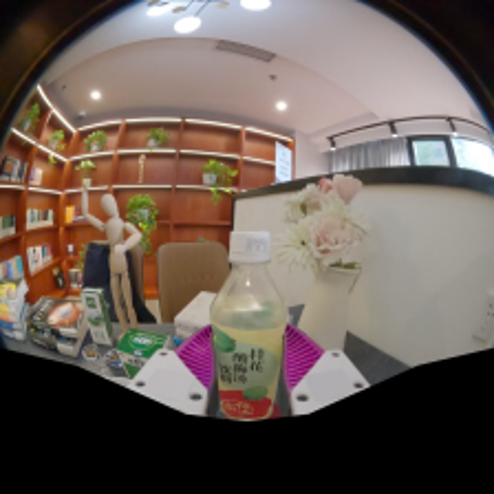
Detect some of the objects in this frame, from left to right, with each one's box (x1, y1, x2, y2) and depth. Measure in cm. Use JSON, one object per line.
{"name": "wooden mannequin figure", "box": [82, 185, 141, 335], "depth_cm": 29.9}
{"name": "green and white carton", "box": [82, 289, 112, 346], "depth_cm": 28.8}
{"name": "green and white carton", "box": [117, 329, 168, 379], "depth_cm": 24.4}
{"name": "green potted plant", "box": [126, 194, 159, 254], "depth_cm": 194.0}
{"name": "green potted plant", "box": [148, 128, 168, 150], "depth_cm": 184.3}
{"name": "brown chair", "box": [157, 243, 229, 322], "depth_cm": 95.9}
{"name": "white tissue box", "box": [174, 291, 216, 340], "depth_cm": 37.3}
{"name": "green potted plant", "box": [203, 159, 238, 203], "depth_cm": 216.9}
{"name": "white flower vase", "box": [203, 174, 216, 185], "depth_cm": 214.4}
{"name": "white flower vase", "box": [298, 267, 359, 351], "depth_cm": 32.1}

